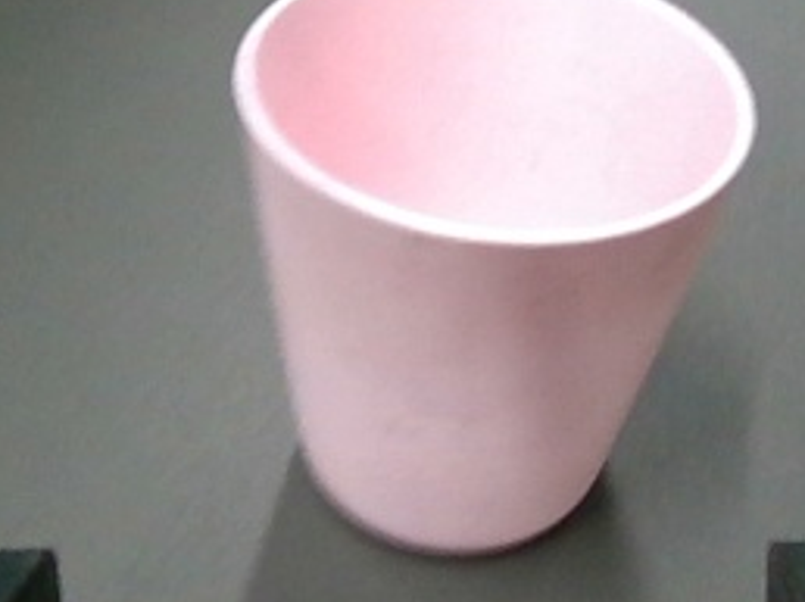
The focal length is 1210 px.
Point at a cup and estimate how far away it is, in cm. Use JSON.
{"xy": [497, 141], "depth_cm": 21.9}
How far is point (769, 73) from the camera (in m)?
0.347
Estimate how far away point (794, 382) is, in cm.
24.9
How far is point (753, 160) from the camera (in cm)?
31.1
